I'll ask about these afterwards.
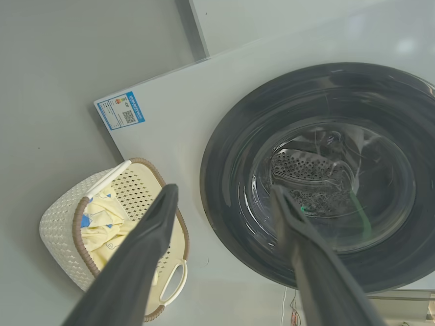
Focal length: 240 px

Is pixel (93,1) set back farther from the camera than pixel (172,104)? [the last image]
yes

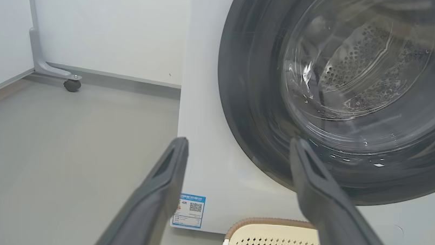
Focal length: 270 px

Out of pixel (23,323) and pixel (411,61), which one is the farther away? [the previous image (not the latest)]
pixel (23,323)

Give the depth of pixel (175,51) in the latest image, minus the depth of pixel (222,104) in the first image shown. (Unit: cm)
59.4 cm

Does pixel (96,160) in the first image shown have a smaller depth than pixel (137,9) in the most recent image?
yes

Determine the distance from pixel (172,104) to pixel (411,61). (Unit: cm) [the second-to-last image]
38.3 cm

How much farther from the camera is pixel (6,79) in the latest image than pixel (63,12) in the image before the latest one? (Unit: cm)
46.2 cm

